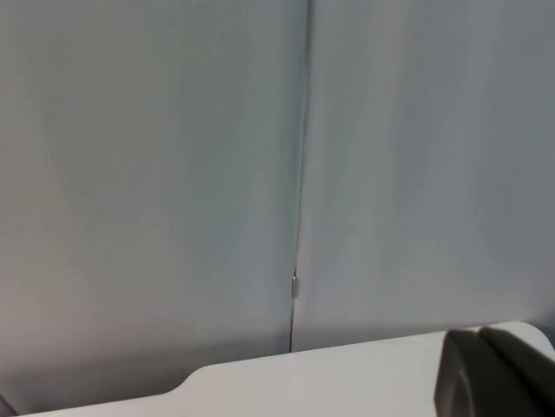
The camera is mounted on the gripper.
Could you estimate how far the spot at (293, 333) is from the camera?
(1) 54.8 in
(2) 28.7 in
Answer: 2
Could you estimate how far the spot at (406, 129) is from the camera?
(1) 12.2 in
(2) 20.0 in
Answer: 2
Could you estimate how far the spot at (510, 296) is from the camera?
(1) 49.2 in
(2) 28.8 in
Answer: 2
Could you estimate how far the spot at (127, 273) is from the camera?
(1) 23.2 in
(2) 33.9 in
Answer: 1
